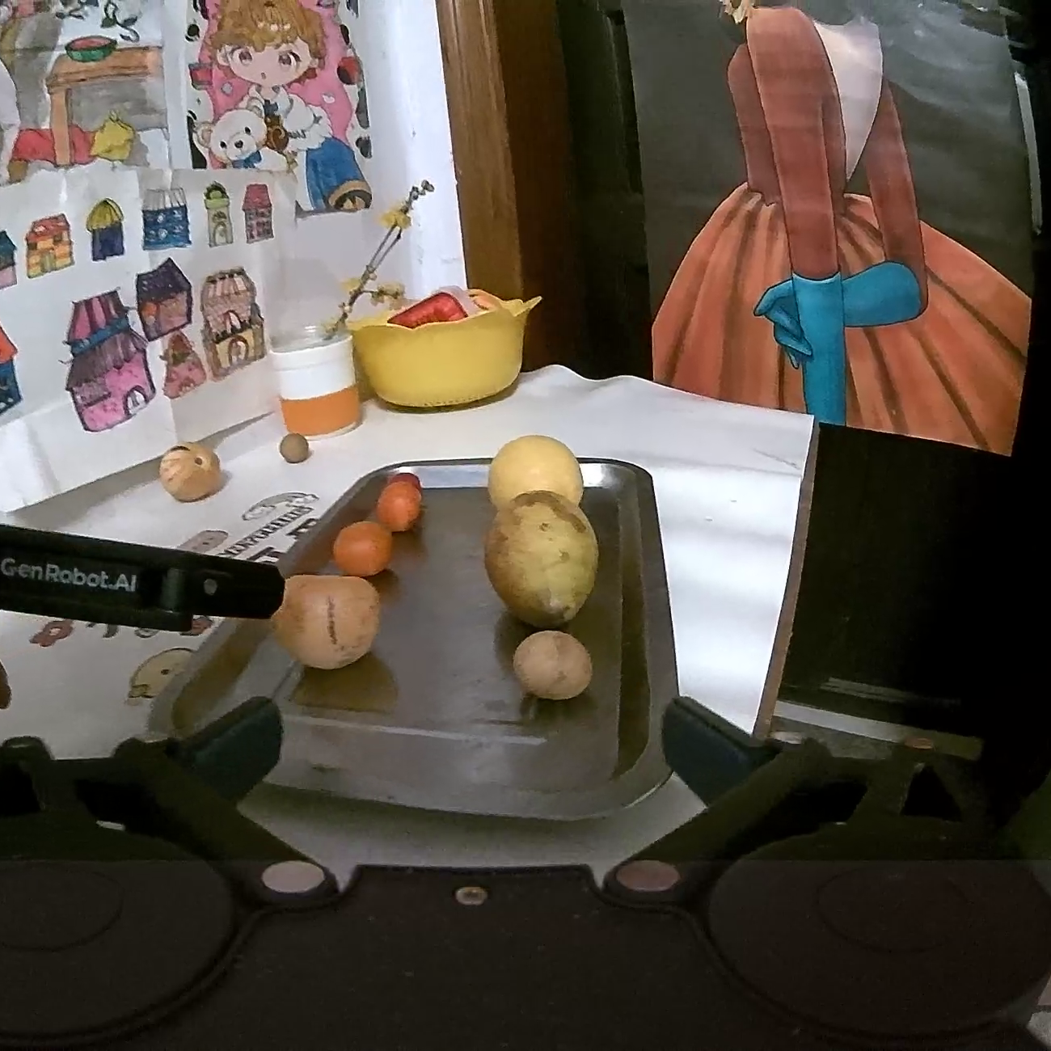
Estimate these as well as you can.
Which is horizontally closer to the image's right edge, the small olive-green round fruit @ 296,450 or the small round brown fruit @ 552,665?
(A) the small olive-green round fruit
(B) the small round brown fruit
B

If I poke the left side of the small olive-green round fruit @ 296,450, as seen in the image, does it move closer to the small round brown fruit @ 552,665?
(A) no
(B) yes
B

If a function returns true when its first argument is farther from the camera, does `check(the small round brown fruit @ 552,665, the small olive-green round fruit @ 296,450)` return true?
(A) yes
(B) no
B

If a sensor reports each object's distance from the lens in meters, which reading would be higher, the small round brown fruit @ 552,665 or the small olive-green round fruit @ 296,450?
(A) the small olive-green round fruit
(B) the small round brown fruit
A

